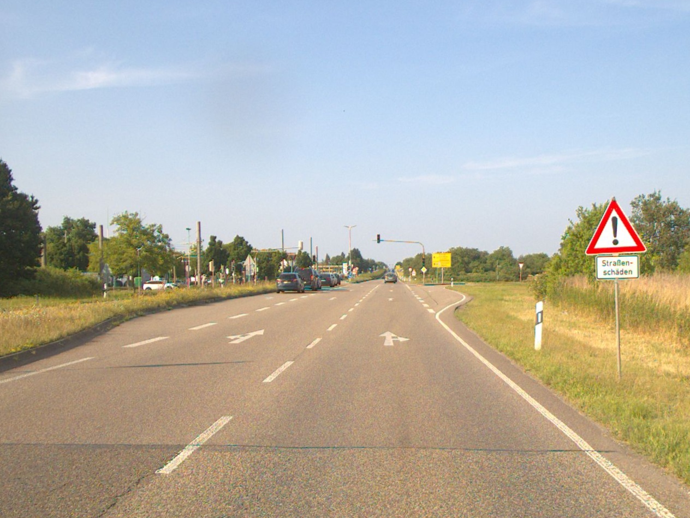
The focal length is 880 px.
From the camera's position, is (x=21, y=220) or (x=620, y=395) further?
(x=21, y=220)

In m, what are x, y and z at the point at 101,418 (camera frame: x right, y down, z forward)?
(-2.51, 1.57, 9.21)

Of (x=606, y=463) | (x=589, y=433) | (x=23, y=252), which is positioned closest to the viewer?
(x=606, y=463)

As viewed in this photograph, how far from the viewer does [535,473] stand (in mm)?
6748

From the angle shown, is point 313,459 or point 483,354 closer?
point 313,459

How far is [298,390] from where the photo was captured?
11435 mm

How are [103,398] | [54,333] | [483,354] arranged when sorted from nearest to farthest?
[103,398], [483,354], [54,333]

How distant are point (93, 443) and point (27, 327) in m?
11.1

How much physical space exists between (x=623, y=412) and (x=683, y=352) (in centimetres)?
928

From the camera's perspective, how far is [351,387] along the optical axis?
461 inches

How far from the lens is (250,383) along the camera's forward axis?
1219 cm

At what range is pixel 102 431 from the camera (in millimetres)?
8431

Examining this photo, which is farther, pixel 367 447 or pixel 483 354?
pixel 483 354

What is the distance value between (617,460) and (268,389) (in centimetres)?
525

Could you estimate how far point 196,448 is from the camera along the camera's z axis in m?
7.63

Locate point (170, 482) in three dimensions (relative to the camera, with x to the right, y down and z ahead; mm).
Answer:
(-1245, 1524, 6363)

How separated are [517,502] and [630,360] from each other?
9.62 metres

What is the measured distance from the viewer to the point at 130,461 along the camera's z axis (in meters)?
7.08

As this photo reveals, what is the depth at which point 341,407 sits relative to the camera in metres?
10.0

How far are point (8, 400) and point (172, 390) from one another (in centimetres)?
195

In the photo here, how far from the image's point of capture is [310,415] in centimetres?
955

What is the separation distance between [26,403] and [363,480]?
17.4ft

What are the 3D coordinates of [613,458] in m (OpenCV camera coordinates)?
(2.25, 1.59, 7.25)
